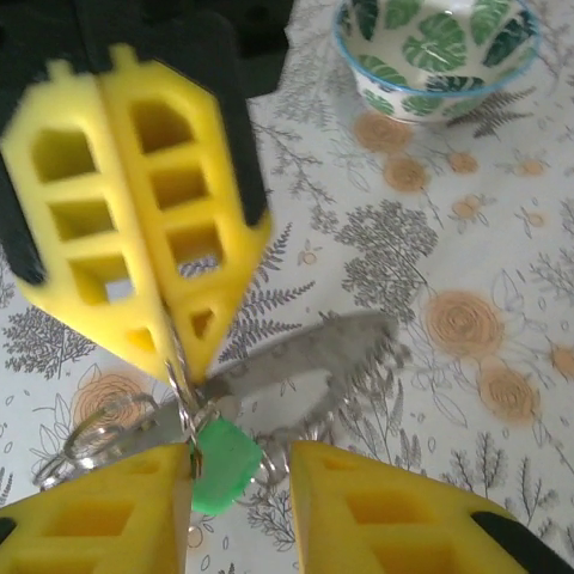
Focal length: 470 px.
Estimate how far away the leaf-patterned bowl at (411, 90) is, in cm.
26.7
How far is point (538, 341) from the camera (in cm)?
24.6
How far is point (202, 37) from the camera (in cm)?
8.2
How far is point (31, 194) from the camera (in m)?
0.083
